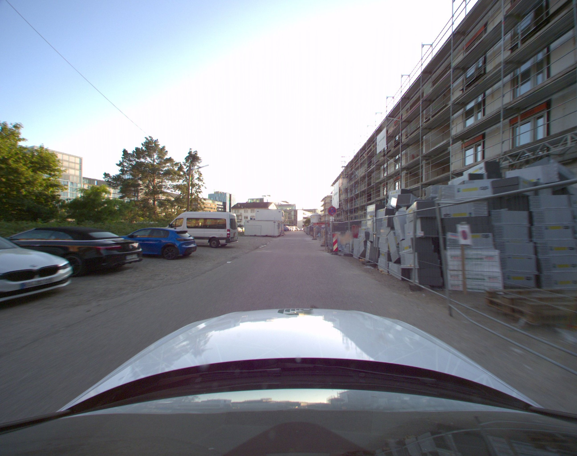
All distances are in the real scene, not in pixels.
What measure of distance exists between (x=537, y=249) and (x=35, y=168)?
31394mm

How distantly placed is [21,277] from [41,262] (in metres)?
0.50

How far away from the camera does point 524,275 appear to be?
5.51 m

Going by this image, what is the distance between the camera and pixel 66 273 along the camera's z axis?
503 centimetres

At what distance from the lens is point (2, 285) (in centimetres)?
397

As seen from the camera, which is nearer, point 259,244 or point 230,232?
point 230,232

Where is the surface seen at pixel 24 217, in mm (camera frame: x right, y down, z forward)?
(-21413, -755, 17234)

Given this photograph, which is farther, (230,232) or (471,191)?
(230,232)

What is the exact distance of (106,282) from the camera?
236 inches

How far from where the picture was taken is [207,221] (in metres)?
15.7

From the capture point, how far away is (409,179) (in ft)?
65.9

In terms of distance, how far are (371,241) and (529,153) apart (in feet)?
24.1

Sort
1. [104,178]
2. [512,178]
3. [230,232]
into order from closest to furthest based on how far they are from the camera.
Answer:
[512,178] → [230,232] → [104,178]

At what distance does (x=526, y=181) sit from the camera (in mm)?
6223

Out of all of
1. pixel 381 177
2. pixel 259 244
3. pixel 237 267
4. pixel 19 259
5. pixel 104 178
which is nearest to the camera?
pixel 19 259

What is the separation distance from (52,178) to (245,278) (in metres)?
24.4

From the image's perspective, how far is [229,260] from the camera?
10660 millimetres

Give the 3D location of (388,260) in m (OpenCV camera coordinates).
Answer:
(3.31, 1.14, 7.46)

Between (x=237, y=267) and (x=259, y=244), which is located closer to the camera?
(x=237, y=267)

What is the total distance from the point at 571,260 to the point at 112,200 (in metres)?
29.3

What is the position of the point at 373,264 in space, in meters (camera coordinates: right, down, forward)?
(3.25, 1.51, 8.69)

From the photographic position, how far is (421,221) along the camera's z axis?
553 centimetres

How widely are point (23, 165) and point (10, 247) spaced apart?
745 inches
